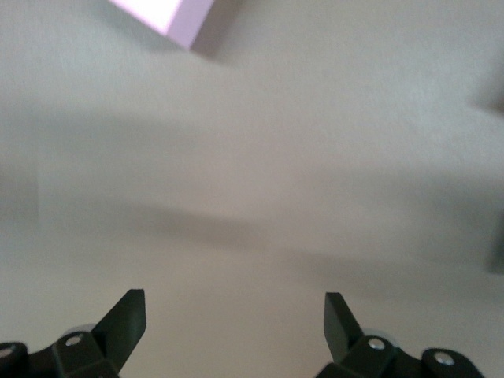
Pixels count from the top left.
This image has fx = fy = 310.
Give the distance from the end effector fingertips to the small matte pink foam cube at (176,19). Estimated at 18.0 centimetres.
